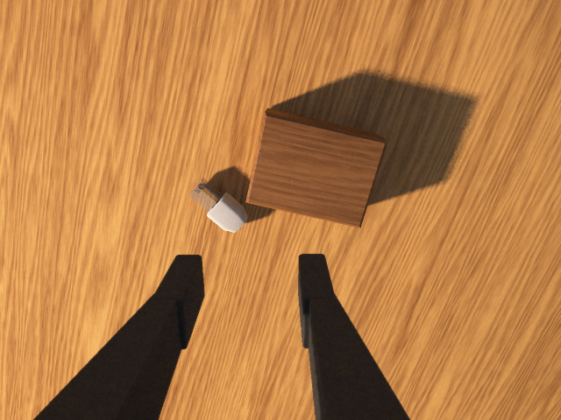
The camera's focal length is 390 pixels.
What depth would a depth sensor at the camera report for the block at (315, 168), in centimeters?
19.7 centimetres
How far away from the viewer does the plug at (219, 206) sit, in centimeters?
22.2 centimetres
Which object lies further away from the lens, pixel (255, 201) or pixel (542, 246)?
pixel (542, 246)
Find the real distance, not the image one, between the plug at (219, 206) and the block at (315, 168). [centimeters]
6.0 centimetres
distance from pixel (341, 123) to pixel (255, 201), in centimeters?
6.6 centimetres
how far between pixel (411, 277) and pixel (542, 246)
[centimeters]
8.0 centimetres
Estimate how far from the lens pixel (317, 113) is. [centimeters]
21.9 centimetres
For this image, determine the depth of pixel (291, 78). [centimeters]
21.3 centimetres
